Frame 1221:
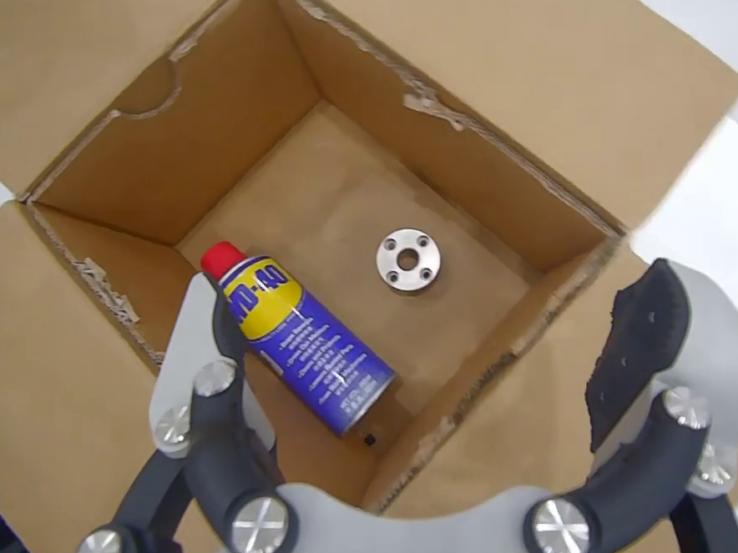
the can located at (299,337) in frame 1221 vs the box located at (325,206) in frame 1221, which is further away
box
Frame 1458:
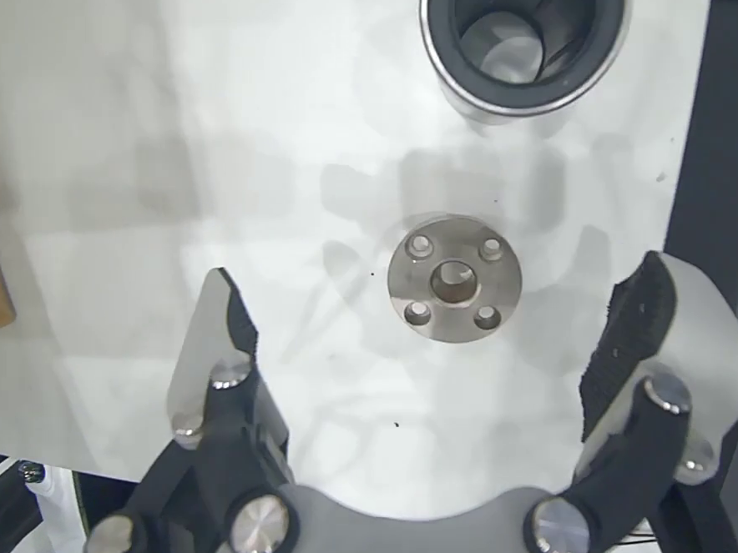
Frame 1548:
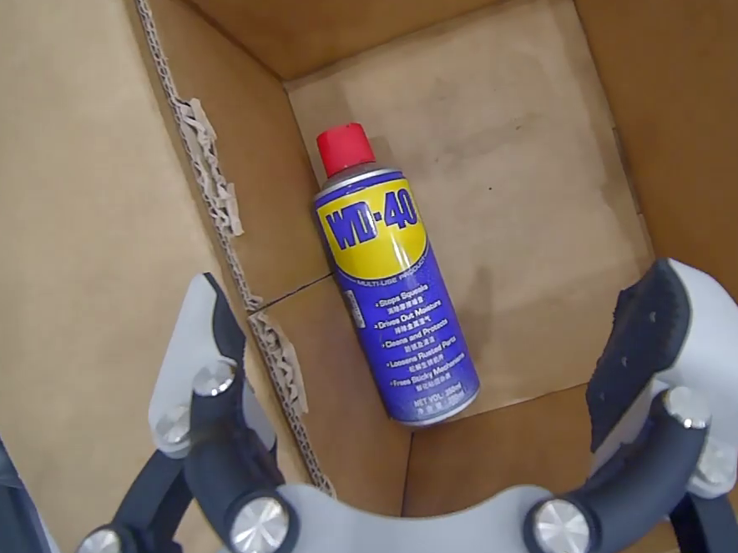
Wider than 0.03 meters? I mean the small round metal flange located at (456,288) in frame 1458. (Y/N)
Y
